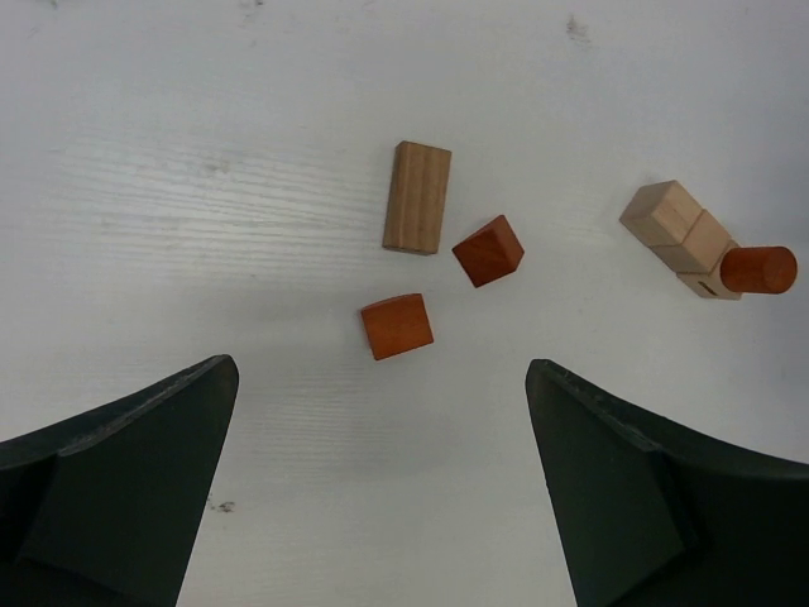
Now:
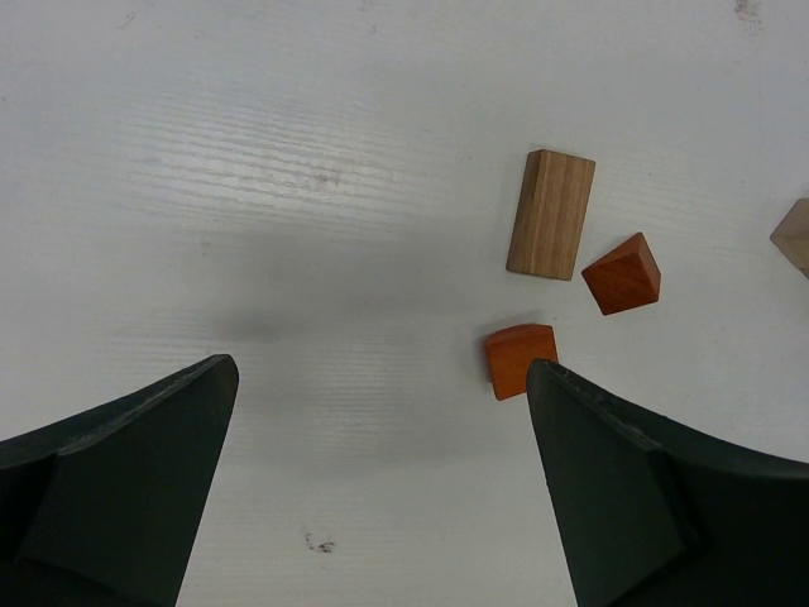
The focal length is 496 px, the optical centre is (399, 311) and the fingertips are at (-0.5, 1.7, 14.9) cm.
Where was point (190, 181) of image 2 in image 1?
[91, 169]
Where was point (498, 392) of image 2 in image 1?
[376, 353]
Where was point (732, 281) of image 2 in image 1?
[589, 257]
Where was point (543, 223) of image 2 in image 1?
[408, 204]
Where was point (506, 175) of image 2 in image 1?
[376, 163]
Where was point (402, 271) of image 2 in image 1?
[286, 247]
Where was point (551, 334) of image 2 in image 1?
[421, 301]
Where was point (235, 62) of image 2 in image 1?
[132, 70]
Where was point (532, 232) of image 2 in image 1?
[399, 211]
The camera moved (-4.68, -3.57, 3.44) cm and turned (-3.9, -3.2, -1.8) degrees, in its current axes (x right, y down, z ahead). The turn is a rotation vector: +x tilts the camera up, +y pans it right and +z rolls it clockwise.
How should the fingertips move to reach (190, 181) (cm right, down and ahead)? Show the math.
In image 1: (91, 169)
Lens distortion: small
With the camera's turn undone = (91, 169) rotated by (3.9, 3.2, 1.8) degrees = (127, 128)
Disparity in x = 127 − 190 = -63 px
Pixels from centre = 127 − 399 = -272 px
Depth = (focal length × move right − pixels from centre × move ahead) ÷ disparity = (496 × (-4.68) − (-272) × 3.44) ÷ (-63) = (-2321.28 − (-935.68)) ÷ (-63) = -1385.6 ÷ (-63) = 22.0 cm
Right of the camera = (x − centre x) × depth ÷ focal length = (190 − 399) × 22.0 ÷ 496 = -9.3 cm
Down from the camera = (y − centre y) × depth ÷ focal length = (181 − 311) × 22.0 ÷ 496 = -5.8 cm
From the fingertips = (right, down, depth) − fingertips = (-9.3, -5.8, 22.0) − (-0.5, 1.7, 14.9) = (-8.8, -7.5, 7.1) cm
Would closing now pinch that exact spot? no
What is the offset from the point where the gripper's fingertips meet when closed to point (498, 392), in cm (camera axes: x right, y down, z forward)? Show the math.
In image 1: (376, 353)
Lens distortion: small
With the camera's turn undone = (376, 353) rotated by (3.9, 3.2, 1.8) degrees = (403, 319)
Disparity in x = 403 − 498 = -95 px
Pixels from centre = 403 − 399 = 4 px
Depth = (focal length × move right − pixels from centre × move ahead) ÷ disparity = (496 × (-4.68) − 4 × 3.44) ÷ (-95) = (-2321.28 − 13.76) ÷ (-95) = -2335.04 ÷ (-95) = 24.6 cm
Right of the camera = (x − centre x) × depth ÷ focal length = (498 − 399) × 24.6 ÷ 496 = 4.9 cm
Down from the camera = (y − centre y) × depth ÷ focal length = (392 − 311) × 24.6 ÷ 496 = 4.0 cm
From the fingertips = (right, down, depth) − fingertips = (4.9, 4.0, 24.6) − (-0.5, 1.7, 14.9) = (5.4, 2.3, 9.7) cm
Would closing now pinch that exact spot? no
